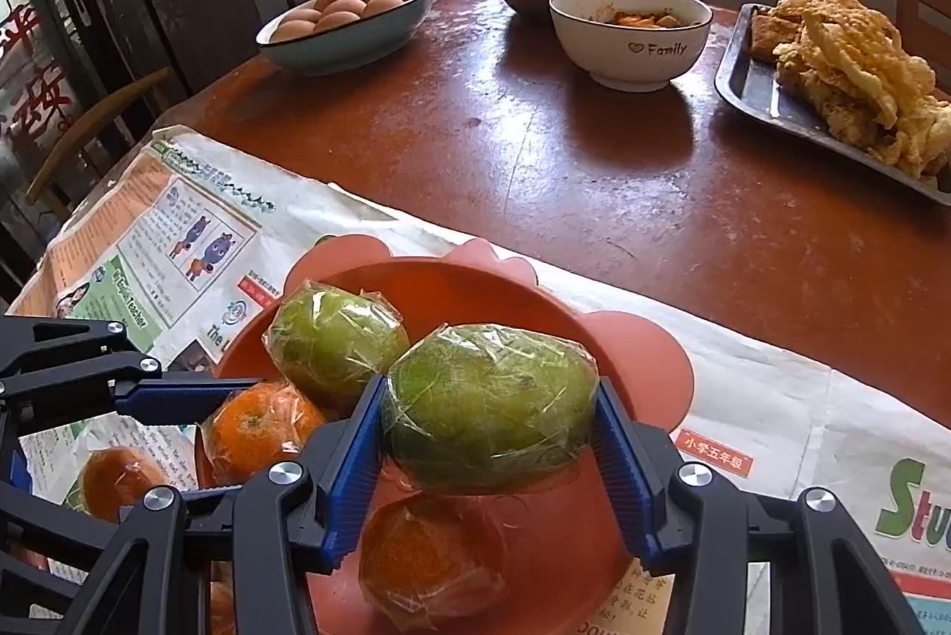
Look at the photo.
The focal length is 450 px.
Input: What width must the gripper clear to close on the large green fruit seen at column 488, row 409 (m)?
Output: Something like 0.05 m.
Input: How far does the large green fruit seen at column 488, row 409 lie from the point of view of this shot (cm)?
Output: Close to 9 cm.
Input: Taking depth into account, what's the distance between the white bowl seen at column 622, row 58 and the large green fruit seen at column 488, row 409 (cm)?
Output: Around 24 cm.
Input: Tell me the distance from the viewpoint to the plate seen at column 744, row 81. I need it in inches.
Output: The depth is 11 in.
